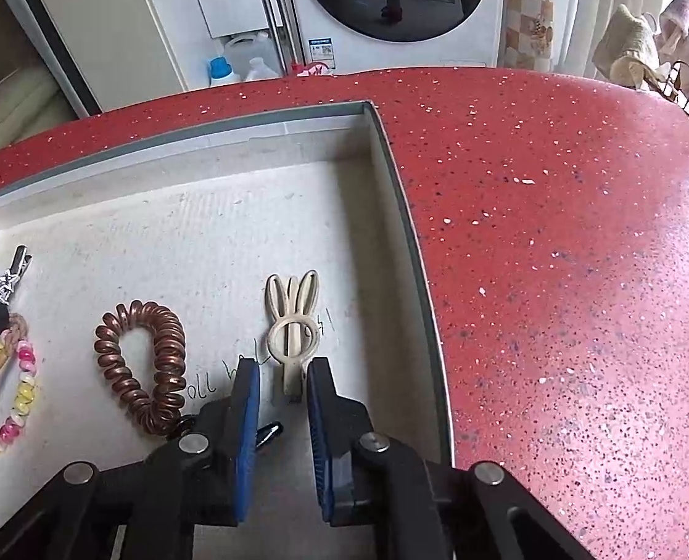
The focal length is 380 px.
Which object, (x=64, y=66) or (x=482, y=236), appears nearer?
(x=482, y=236)

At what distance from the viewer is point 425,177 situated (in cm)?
19.2

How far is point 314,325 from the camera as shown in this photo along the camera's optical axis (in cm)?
14.4

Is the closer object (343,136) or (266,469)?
(266,469)

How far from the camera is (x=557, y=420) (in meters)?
0.125

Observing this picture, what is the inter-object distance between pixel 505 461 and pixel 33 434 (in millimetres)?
204

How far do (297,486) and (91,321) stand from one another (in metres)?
0.125

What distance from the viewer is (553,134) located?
0.682 ft

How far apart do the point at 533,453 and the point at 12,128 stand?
0.995m

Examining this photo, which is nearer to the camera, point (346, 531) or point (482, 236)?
point (346, 531)

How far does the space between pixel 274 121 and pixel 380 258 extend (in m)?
0.086

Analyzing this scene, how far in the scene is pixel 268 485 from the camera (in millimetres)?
117

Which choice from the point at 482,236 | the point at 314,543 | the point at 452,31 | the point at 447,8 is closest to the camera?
the point at 314,543

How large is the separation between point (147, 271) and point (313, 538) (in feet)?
0.464

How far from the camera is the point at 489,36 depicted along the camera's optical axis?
2.991ft

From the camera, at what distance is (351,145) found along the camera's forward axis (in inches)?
7.46

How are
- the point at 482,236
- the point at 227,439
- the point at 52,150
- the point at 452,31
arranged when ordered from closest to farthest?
the point at 227,439 < the point at 482,236 < the point at 52,150 < the point at 452,31

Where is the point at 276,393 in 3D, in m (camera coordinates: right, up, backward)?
(-0.024, -0.042, -0.134)

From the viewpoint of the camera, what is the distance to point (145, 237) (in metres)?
0.180

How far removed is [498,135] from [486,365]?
0.144 meters

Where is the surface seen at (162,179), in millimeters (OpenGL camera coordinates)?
(-103, 58, -194)

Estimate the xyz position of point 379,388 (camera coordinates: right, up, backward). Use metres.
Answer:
(0.013, -0.039, -0.134)

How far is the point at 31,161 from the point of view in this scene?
255 millimetres
